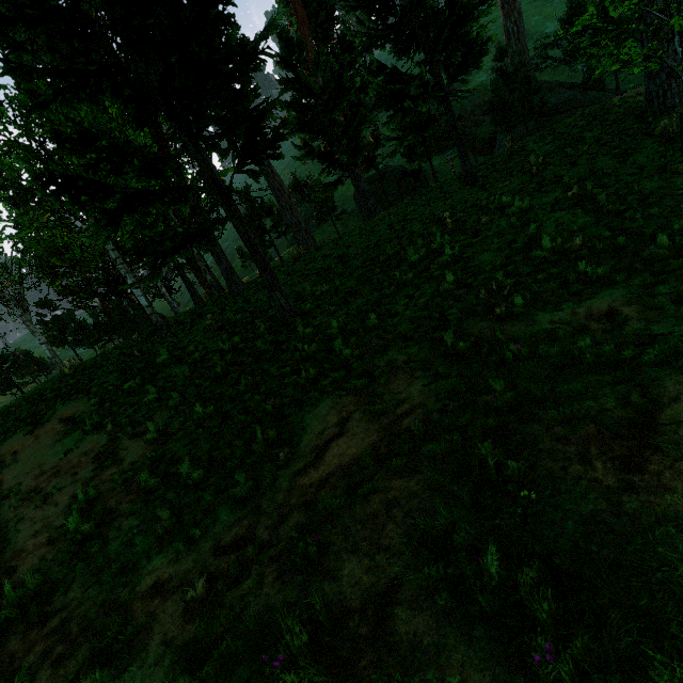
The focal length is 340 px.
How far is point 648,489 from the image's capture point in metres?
2.80

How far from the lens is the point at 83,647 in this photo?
4.30 meters

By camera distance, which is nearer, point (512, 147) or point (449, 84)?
point (449, 84)

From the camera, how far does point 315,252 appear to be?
679 inches

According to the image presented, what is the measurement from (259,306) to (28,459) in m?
9.25

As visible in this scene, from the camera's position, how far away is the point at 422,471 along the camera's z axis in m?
4.23

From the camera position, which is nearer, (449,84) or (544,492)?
(544,492)

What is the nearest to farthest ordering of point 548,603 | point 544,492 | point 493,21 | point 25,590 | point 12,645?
point 548,603, point 544,492, point 12,645, point 25,590, point 493,21

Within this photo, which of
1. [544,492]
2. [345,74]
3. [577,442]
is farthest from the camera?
[345,74]

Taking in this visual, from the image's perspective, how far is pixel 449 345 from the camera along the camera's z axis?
6430 mm

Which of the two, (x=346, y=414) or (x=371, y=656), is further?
(x=346, y=414)

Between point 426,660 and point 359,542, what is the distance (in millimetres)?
1339

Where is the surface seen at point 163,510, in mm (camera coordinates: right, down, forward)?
(-3020, 2875, 5805)

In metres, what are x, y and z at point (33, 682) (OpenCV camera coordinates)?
(-3.75, 4.16, 4.16)

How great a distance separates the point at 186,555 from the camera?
5.02 metres

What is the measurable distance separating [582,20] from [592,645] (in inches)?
503

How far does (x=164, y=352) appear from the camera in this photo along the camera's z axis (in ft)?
42.0

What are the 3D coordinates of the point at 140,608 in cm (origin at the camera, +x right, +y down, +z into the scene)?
(-263, 349, 446)

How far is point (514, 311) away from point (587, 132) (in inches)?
549

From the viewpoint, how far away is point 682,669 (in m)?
1.85

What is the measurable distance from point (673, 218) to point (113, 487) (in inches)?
549

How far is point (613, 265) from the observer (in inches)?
269

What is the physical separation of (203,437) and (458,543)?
6593mm
